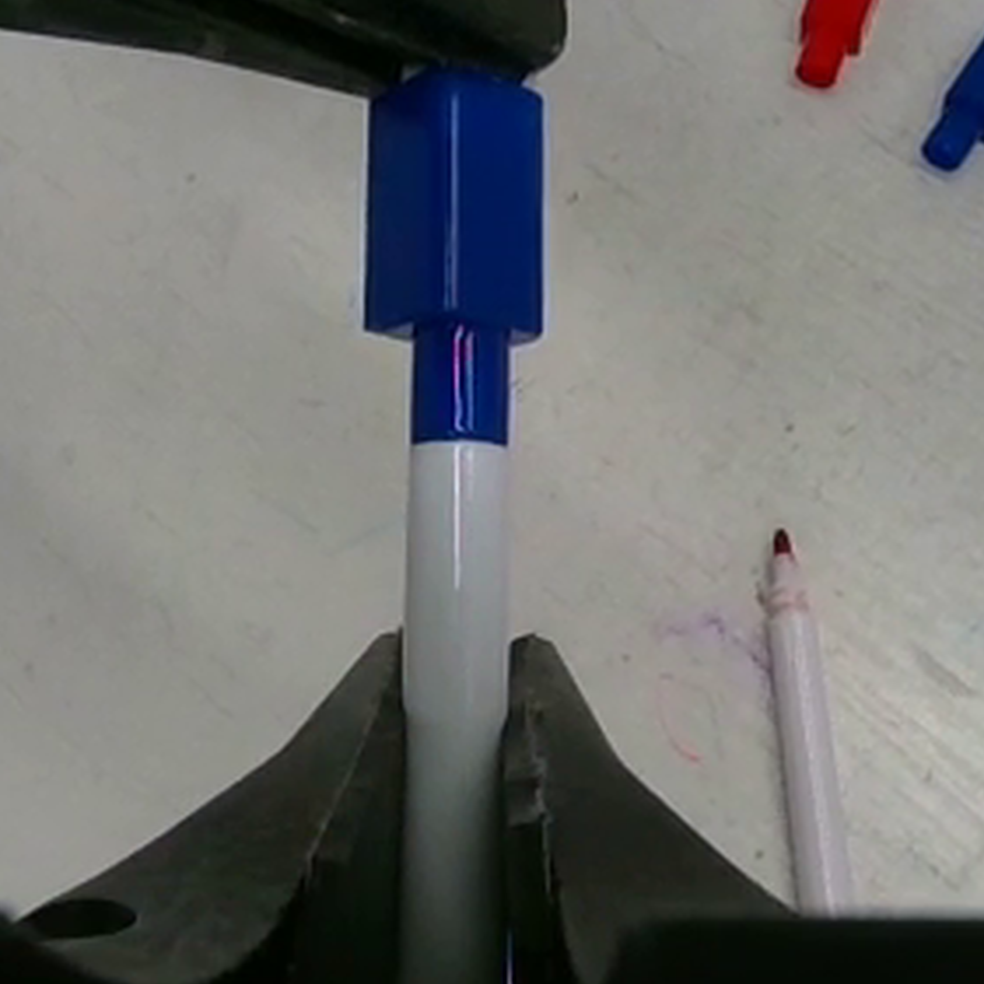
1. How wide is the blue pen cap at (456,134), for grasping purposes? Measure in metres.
0.016 m.
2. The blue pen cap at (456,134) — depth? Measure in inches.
4.8 in.
